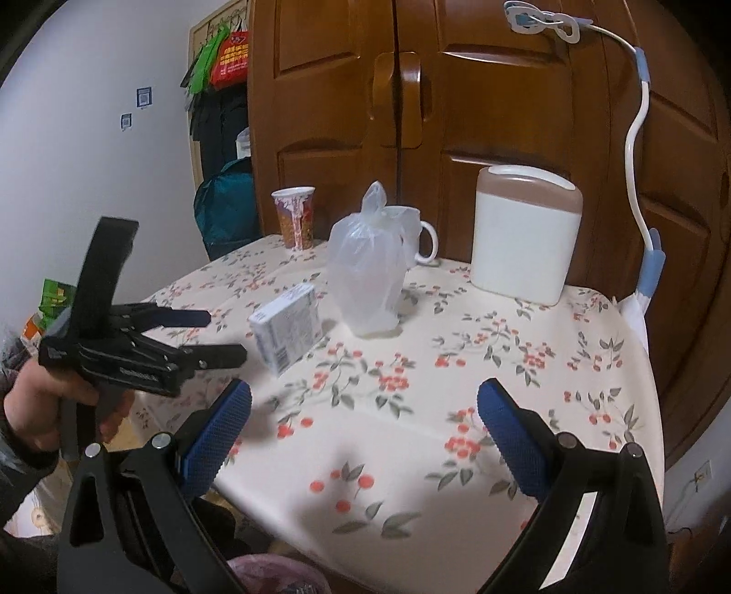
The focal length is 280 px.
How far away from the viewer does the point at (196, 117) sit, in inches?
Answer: Close to 49.2 inches.
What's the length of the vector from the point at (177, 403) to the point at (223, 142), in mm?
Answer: Estimated: 1570 millimeters.
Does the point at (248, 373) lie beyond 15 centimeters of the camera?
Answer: Yes.
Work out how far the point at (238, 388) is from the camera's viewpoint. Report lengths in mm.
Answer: 100 millimeters.
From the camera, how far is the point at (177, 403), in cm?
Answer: 23.6 centimeters.
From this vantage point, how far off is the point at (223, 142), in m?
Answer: The depth is 1.269 meters.
